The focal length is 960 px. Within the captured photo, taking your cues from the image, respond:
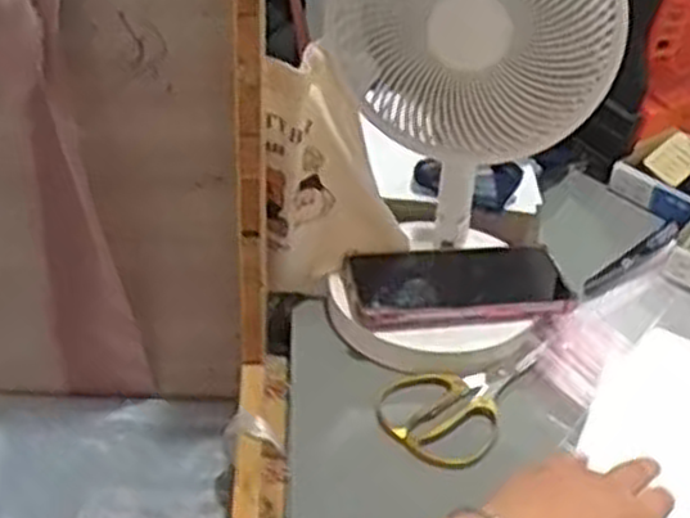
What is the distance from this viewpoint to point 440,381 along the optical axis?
70.0cm

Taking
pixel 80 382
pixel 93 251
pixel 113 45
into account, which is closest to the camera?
pixel 113 45

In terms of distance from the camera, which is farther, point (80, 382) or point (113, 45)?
point (80, 382)

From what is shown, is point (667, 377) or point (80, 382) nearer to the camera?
point (667, 377)

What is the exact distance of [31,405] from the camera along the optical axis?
0.785 meters

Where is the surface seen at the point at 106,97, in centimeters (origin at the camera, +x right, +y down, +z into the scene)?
(-15.9, -10.7, 64.1)

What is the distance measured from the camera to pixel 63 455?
734 millimetres

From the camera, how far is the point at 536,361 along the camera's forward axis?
71.1cm

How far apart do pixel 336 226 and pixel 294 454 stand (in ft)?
0.600

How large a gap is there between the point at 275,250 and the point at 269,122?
0.345ft

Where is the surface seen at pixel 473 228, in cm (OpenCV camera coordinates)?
(10.6, -2.5, 80.0)

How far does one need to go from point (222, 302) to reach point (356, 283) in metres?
0.108

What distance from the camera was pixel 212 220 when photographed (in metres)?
0.711

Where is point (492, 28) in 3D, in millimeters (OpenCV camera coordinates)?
(96, -150, 634)

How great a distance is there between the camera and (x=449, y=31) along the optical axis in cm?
64.0

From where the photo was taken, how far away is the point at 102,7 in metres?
0.613

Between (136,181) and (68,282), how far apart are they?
0.104 meters

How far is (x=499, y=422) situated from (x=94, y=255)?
0.313 m

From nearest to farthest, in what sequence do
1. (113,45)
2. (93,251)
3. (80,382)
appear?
1. (113,45)
2. (93,251)
3. (80,382)

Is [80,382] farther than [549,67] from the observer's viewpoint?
Yes

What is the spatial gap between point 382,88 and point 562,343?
0.757 ft

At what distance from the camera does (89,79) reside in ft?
2.052

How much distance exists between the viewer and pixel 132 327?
75.5cm
